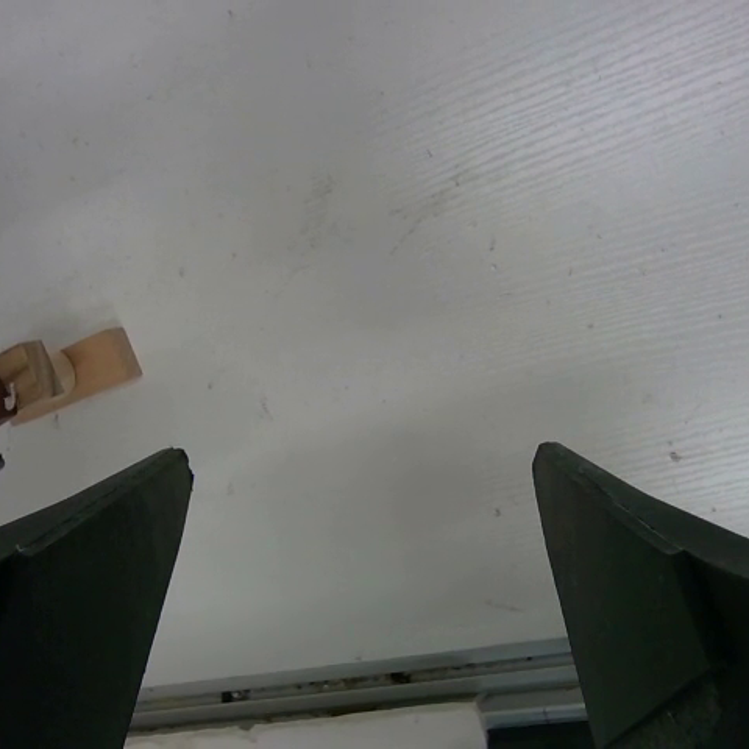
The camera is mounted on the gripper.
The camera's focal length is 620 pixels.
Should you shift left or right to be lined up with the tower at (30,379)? left
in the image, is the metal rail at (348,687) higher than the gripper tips no
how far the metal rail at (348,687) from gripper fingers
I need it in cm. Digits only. 26.5
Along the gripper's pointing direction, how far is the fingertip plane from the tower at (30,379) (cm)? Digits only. 11.1
